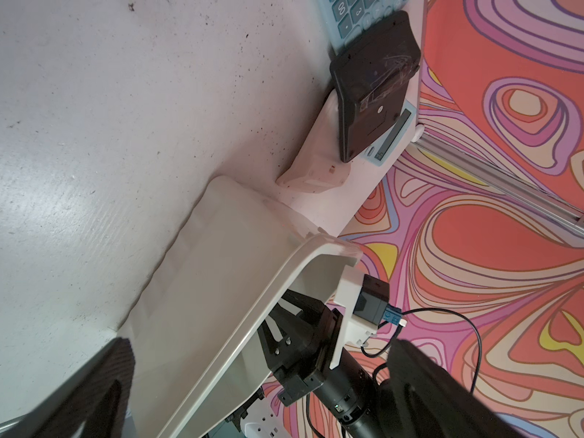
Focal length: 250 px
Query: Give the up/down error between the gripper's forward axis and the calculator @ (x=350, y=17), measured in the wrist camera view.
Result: Up: 5.7 in
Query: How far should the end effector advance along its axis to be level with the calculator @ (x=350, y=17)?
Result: 10.0 in
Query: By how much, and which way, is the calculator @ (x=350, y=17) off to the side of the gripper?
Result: Right: 3.2 in
